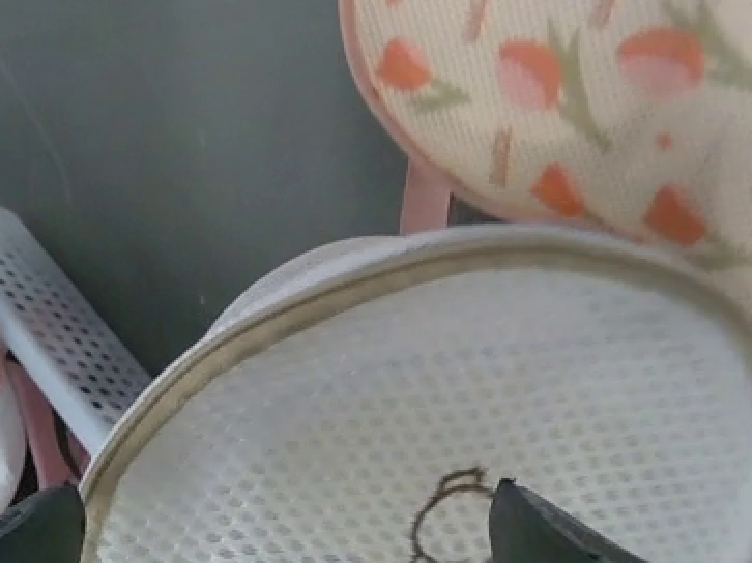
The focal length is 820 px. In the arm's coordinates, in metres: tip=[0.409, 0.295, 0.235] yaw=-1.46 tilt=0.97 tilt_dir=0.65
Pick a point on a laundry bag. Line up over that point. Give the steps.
Laundry bag: at (717, 73)
Where the gripper would land: (351, 481)
Offset right in the image ~ 0.038 m
Offset up in the image ~ 0.115 m
Image right, in the arm's axes = (cos(yaw), sin(yaw)) = (cos(-1.46), sin(-1.46)) = (0.111, -0.994)
Image up, in the arm's axes = (-sin(yaw), cos(yaw)) = (0.994, 0.111)
Move = offset right * image right + offset up * image up = 0.038 * (0.111, -0.994) + 0.115 * (0.994, 0.111) = (0.119, -0.025) m
Goal = tip + move = (0.409, 0.295) + (0.119, -0.025) = (0.528, 0.270) m
Distance to move = sqrt(0.119**2 + (-0.025)**2) = 0.122 m
Lined up before the move (within 0.02 m)? 0.122 >= 0.02, so no
